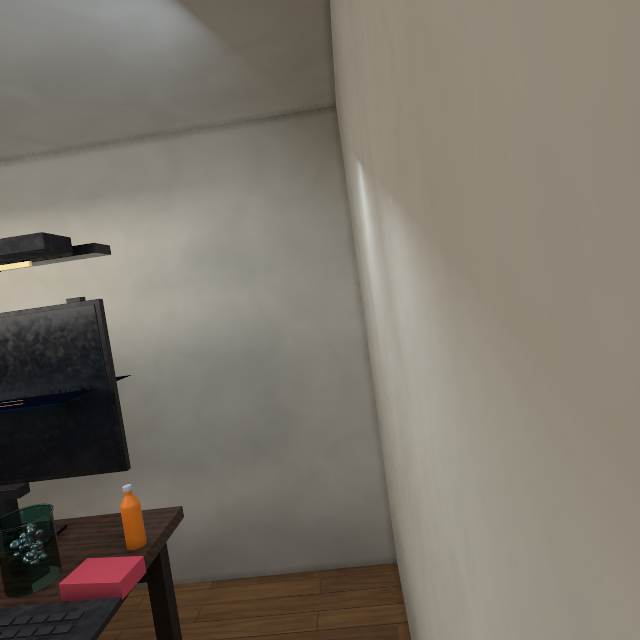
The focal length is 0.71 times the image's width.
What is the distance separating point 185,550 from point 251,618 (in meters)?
0.579

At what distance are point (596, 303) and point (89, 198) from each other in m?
2.819

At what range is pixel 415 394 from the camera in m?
0.624

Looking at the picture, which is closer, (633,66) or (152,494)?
(633,66)

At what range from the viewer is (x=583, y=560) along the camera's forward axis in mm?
169

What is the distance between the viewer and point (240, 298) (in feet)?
8.251

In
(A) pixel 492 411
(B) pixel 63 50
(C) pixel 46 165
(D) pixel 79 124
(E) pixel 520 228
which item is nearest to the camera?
(E) pixel 520 228

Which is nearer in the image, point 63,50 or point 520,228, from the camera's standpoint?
point 520,228

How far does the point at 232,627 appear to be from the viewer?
223.1cm

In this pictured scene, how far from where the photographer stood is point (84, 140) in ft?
7.928

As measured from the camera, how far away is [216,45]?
5.604 ft

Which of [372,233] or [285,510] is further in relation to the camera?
[285,510]

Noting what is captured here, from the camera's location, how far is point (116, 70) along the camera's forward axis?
1.784 m

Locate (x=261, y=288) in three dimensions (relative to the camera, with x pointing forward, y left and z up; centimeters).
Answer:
(250.4, 31.7, 17.1)

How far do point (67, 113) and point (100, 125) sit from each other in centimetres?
18.8

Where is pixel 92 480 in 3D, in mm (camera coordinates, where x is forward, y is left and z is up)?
(2635, 1299, -917)

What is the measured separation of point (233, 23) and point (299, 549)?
8.283ft

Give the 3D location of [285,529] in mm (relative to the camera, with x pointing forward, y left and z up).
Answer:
(2589, 194, -1175)

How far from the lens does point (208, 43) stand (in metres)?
1.688

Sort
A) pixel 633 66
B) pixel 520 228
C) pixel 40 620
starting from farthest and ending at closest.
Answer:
pixel 40 620 > pixel 520 228 > pixel 633 66

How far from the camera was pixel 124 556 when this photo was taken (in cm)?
157.4

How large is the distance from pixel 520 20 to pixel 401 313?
20.10 inches

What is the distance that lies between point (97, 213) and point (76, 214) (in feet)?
0.391
